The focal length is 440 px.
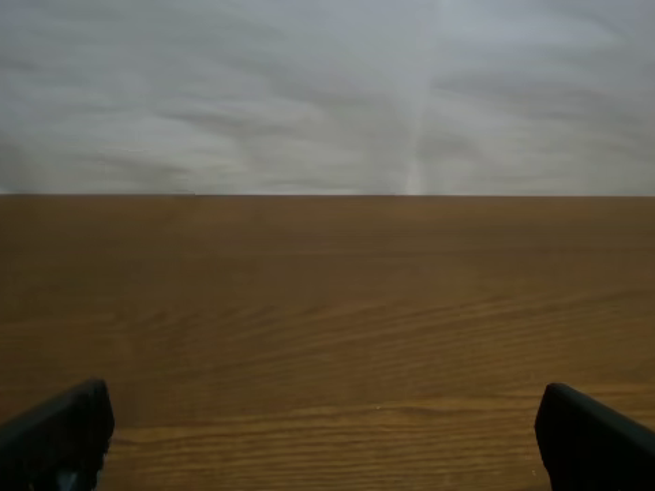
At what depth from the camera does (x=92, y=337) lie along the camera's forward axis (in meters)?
0.360

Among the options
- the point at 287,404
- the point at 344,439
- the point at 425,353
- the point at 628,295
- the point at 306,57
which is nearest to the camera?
the point at 344,439

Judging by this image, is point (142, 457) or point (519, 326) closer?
point (142, 457)

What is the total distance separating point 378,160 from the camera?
0.655m

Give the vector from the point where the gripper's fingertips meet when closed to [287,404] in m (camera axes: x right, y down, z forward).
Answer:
(-0.028, 0.079, 0.223)

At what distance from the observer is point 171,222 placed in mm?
547

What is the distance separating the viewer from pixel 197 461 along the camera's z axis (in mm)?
274

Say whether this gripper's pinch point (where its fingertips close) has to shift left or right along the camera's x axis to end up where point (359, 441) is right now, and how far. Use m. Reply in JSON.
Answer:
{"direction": "right", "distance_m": 0.023}

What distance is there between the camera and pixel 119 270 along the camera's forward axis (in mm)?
447

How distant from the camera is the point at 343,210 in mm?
622

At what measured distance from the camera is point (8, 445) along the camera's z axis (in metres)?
0.069

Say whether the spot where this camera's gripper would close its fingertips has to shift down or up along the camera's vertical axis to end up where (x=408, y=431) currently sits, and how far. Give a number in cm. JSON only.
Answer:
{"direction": "down", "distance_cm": 9.4}

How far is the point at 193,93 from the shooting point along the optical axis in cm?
56.3

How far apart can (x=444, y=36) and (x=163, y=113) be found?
15.00 inches

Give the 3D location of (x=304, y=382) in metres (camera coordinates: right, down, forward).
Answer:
(-0.017, 0.105, 0.339)

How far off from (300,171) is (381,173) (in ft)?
0.399

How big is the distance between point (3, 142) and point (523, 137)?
722mm

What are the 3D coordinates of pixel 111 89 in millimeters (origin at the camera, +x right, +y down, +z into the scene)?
(-269, -194, 543)

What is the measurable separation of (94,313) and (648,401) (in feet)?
1.531

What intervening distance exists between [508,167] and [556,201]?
10.4 centimetres

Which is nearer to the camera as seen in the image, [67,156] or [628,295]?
[628,295]

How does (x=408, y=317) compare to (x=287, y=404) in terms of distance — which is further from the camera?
(x=408, y=317)

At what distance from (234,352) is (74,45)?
42.1 centimetres

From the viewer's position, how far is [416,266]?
504 mm

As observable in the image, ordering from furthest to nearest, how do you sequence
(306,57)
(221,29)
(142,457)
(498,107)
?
(498,107) > (306,57) > (221,29) > (142,457)

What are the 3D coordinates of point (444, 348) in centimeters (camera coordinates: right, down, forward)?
(10.1, 9.0, 38.6)

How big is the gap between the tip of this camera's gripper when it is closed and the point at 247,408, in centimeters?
23.7
